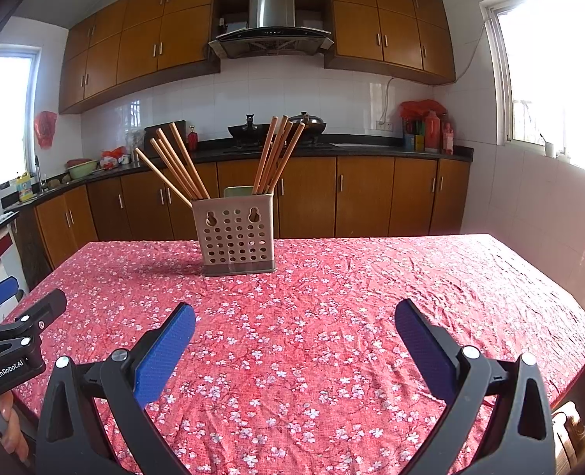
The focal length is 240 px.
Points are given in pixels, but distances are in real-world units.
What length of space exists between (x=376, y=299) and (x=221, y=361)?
0.241 metres

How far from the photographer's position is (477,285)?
1.148 feet

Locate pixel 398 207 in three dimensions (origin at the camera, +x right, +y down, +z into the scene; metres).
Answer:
(0.772, -0.218, 1.625)

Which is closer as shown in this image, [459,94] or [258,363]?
[258,363]

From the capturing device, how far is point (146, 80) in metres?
1.377

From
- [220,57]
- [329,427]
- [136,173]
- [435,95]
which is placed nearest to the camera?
[329,427]

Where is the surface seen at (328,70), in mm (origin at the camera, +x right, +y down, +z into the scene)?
(302, -1432, 1692)

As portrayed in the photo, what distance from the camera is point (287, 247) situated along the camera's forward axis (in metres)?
0.518

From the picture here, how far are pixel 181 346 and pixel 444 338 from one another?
108 millimetres

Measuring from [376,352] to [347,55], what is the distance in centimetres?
183.9

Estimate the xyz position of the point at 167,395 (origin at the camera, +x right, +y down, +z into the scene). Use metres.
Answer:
(-0.135, 0.171, 0.193)

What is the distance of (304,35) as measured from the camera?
47.62 inches

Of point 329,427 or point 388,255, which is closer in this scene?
point 329,427

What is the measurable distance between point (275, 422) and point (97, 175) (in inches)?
80.97

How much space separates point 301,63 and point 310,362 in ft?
7.050

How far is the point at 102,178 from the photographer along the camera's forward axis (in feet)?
4.432

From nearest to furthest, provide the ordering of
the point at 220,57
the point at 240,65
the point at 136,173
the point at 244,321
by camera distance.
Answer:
the point at 244,321 < the point at 136,173 < the point at 220,57 < the point at 240,65

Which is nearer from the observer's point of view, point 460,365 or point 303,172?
point 460,365

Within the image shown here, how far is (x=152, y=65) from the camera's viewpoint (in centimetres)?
123.0

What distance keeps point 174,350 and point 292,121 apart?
173.2 cm

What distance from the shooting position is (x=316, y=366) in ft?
0.796

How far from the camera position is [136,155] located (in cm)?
174.2

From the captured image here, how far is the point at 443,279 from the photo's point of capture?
1.262 ft
